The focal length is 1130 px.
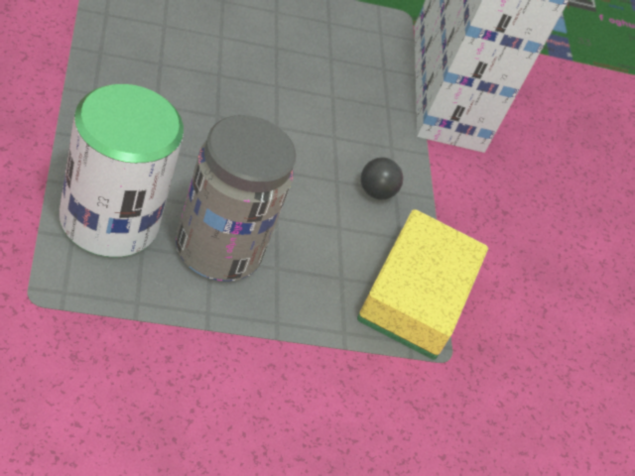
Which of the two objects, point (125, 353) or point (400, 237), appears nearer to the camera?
point (125, 353)

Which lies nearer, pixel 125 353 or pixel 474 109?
pixel 125 353

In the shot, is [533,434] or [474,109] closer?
[533,434]

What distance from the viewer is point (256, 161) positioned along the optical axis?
2.517 feet

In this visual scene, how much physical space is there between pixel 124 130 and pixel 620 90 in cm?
57.7

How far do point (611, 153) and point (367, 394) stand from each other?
0.399 meters

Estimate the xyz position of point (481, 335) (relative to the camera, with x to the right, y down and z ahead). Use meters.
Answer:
(0.127, 0.076, 0.878)

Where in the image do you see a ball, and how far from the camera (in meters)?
(381, 178), 0.915 meters

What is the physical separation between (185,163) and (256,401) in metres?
0.222

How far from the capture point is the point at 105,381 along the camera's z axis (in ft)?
2.500

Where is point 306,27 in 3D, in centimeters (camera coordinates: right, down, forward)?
(-1.1, -19.7, 106.1)

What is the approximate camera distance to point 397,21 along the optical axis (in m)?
1.106

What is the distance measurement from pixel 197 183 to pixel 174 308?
0.095m

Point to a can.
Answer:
(119, 169)

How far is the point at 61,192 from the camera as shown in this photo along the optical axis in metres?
0.854

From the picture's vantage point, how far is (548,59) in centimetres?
113.5

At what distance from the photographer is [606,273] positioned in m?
0.961

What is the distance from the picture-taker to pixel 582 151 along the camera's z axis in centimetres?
105.7

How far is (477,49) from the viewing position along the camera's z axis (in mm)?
927
